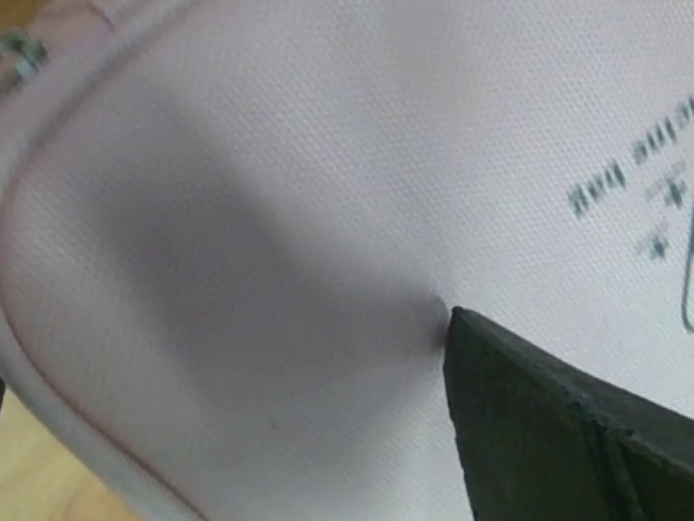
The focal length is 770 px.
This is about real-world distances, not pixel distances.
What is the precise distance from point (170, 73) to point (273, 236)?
0.103 feet

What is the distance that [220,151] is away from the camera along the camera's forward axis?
119 mm

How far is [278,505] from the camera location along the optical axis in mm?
143

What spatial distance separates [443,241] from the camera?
0.144 meters

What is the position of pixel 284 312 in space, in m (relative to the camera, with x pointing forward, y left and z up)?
(0.131, 0.011, -0.009)

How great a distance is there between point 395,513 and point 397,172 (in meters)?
0.069

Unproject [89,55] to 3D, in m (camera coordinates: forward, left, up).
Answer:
(0.111, 0.039, 0.031)

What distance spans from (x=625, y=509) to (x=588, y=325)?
3.21 inches

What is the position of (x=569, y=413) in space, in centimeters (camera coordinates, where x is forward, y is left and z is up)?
(10.2, -2.7, -1.9)

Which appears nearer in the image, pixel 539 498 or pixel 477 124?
pixel 539 498

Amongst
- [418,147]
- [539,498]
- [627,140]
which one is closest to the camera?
[539,498]

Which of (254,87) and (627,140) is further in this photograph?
(627,140)

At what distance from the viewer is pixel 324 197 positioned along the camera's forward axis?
130mm

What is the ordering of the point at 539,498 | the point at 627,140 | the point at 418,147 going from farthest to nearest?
1. the point at 627,140
2. the point at 418,147
3. the point at 539,498

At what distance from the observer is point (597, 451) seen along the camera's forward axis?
95 mm

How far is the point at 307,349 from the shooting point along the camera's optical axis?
0.135m

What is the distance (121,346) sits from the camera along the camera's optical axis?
12.2 cm

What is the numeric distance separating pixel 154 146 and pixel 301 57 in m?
0.028

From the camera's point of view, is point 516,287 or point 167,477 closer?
point 167,477

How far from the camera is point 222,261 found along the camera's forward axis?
12.4 cm

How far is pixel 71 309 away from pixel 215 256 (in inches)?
0.96

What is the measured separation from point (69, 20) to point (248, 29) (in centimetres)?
2.8

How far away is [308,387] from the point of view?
138 mm
